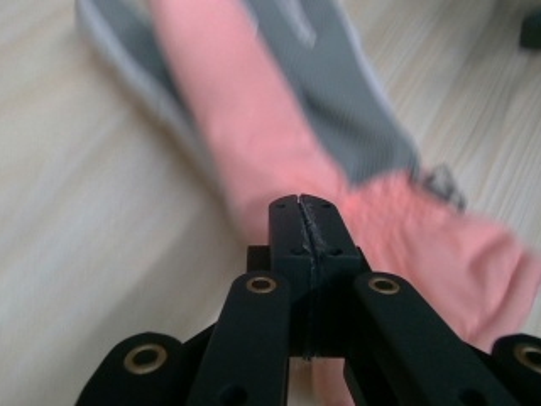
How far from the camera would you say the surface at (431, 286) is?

Around 14.6 cm

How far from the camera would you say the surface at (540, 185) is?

Around 19.6 cm

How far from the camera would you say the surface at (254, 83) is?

Around 15.0 cm

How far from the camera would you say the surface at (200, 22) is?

Around 14.6 cm

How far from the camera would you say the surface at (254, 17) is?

Around 19.3 cm

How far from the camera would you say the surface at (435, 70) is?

Around 20.9 cm

